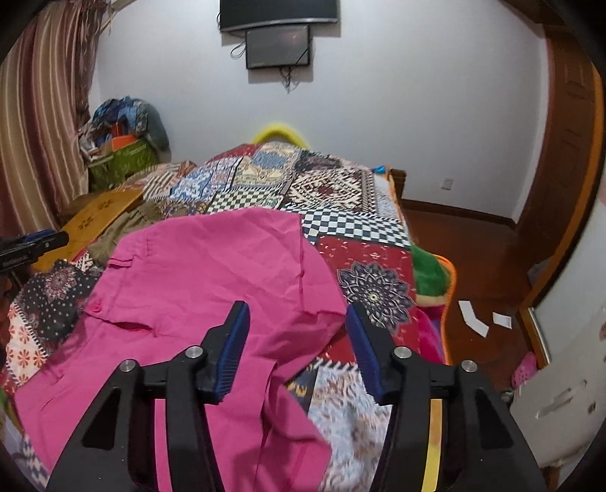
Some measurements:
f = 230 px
distance camera to the point at 438,188 (cm)	150.5
the point at 313,300 depth estimate (cm)	29.4
the point at 354,277 z distance from camera (cm)	33.0
